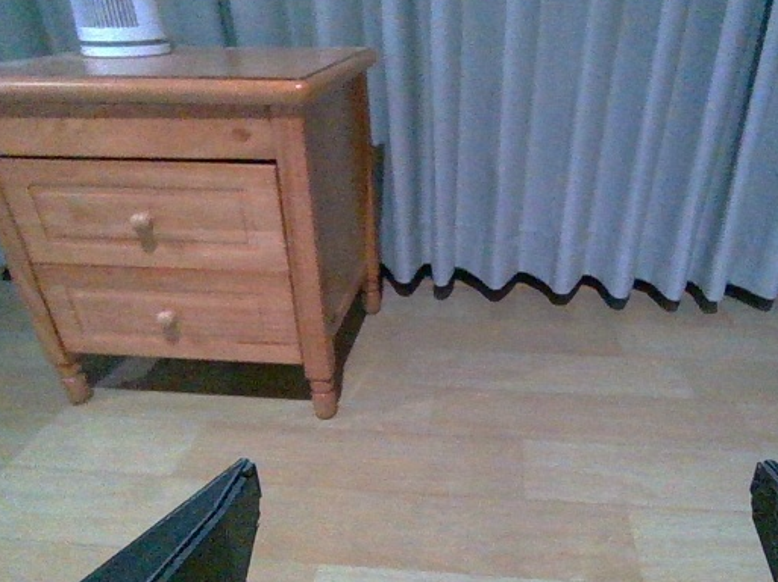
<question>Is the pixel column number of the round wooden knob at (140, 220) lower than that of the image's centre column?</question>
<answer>yes</answer>
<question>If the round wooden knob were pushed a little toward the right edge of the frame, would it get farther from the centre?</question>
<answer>no</answer>
